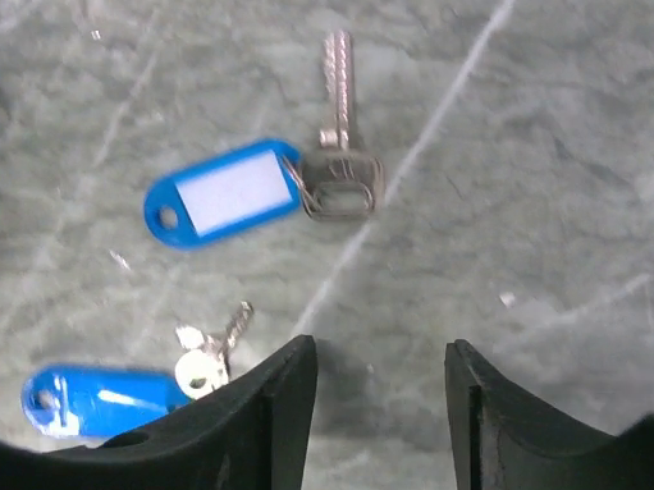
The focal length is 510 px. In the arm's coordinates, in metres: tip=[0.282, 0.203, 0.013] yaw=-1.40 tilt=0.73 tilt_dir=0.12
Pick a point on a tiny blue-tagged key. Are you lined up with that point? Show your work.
Tiny blue-tagged key: at (238, 189)
Spot straight below the gripper: (388, 338)
Error right in the image ≈ -0.044 m
Error up in the image ≈ 0.045 m
Image right, in the arm's axes = (cos(yaw), sin(yaw)) = (cos(-1.40), sin(-1.40)) = (0.170, -0.985)
Image up, in the arm's axes = (-sin(yaw), cos(yaw)) = (0.985, 0.170)
Move = error right × image right + error up × image up = -0.044 × (0.170, -0.985) + 0.045 × (0.985, 0.170) = (0.037, 0.051) m
Target = tip + move = (0.282, 0.203) + (0.037, 0.051) = (0.319, 0.254) m
Distance to move = √(0.037² + 0.051²) = 0.063 m
Lined up (within 0.02 m)? 0.063 ≥ 0.02, so no
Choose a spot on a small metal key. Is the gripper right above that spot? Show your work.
Small metal key: at (341, 170)
Spot straight below the gripper: (388, 338)
Error right in the image ≈ -0.015 m
Error up in the image ≈ 0.050 m
Image right, in the arm's axes = (cos(yaw), sin(yaw)) = (cos(-1.40), sin(-1.40)) = (0.170, -0.985)
Image up, in the arm's axes = (-sin(yaw), cos(yaw)) = (0.985, 0.170)
Move = error right × image right + error up × image up = -0.015 × (0.170, -0.985) + 0.050 × (0.985, 0.170) = (0.047, 0.023) m
Target = tip + move = (0.282, 0.203) + (0.047, 0.023) = (0.329, 0.226) m
Distance to move = √(0.047² + 0.023²) = 0.052 m
Lined up (within 0.02 m)? 0.052 ≥ 0.02, so no
